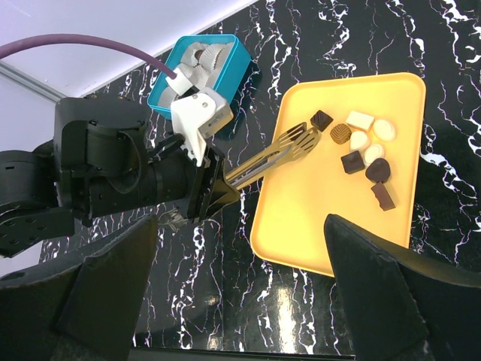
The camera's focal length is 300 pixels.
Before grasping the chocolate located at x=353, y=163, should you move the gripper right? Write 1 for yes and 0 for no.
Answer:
1
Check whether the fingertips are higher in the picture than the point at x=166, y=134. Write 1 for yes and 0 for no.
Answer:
0
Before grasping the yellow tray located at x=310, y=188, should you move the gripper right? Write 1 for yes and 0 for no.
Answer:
1
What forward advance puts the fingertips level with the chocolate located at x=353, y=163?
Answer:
20.9 centimetres
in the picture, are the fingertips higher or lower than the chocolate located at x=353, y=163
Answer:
lower
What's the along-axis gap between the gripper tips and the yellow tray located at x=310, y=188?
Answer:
20.6 centimetres
